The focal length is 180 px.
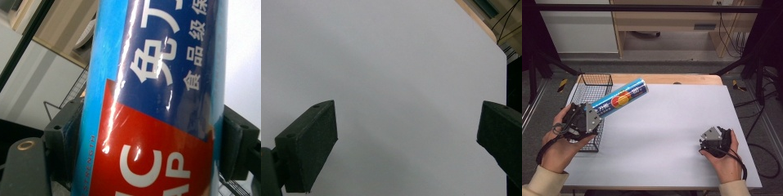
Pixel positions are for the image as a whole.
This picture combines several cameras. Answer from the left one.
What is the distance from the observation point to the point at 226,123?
3.06 inches

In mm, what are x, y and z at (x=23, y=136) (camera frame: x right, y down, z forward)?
(-775, 274, 1243)

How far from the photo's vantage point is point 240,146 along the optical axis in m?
0.072

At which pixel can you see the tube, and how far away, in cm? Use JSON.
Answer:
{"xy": [155, 93], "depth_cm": 6.1}

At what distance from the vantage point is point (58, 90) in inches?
54.60

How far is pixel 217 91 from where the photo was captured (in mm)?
69

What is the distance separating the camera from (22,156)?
0.060 m

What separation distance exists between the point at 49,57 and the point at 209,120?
4.518ft

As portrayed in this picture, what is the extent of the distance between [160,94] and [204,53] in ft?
0.075

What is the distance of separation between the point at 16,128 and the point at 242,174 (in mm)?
1422

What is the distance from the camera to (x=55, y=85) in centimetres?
136.1

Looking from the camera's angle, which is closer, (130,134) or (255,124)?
(130,134)

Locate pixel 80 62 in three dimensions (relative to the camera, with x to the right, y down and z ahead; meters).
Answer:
(-0.404, -0.285, 1.409)

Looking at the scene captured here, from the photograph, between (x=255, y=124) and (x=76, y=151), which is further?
(x=255, y=124)

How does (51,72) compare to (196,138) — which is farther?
(51,72)

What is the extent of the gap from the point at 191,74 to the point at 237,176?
0.049 m

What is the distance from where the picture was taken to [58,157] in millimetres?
72

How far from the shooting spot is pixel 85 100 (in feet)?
0.240
